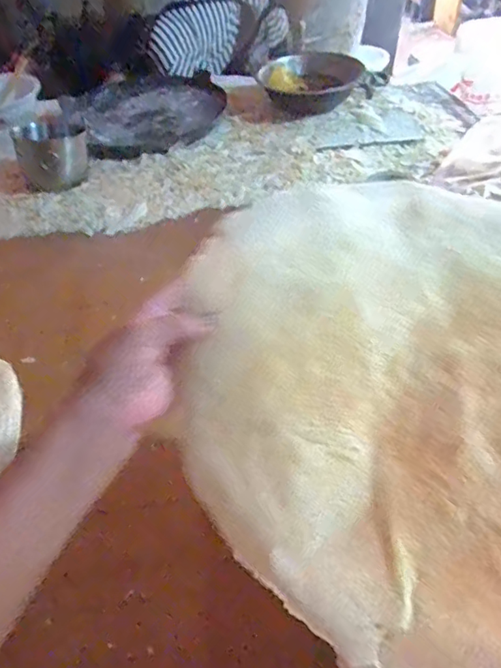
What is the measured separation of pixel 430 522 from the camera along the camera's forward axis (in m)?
0.310

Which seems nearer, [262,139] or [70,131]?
[70,131]

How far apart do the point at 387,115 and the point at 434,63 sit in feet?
2.791

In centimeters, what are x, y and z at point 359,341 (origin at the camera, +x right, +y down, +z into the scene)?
(8.2, 0.6, 38.9)

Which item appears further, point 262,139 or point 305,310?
point 262,139

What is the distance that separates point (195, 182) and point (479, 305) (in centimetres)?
76.6

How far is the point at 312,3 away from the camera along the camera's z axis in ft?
6.615

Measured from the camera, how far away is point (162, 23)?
1.557 meters

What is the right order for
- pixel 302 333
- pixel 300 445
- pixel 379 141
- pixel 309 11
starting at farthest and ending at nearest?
pixel 309 11 > pixel 379 141 > pixel 302 333 > pixel 300 445

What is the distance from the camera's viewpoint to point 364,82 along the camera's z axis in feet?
4.247

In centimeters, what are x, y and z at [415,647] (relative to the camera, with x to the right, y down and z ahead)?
(8.5, 16.1, 26.7)

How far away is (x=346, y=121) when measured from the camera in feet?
3.947

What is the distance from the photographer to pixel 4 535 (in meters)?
0.320

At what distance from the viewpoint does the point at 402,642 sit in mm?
271

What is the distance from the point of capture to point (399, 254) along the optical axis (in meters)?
0.427

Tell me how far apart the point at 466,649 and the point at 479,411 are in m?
0.147

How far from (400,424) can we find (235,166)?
0.841 metres

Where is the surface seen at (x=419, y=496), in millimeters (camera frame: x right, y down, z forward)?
(104, 100, 322)

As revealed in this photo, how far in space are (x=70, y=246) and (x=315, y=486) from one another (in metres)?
0.799

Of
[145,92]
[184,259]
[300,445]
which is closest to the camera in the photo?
[300,445]

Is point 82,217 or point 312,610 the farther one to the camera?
point 82,217

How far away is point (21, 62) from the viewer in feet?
3.904
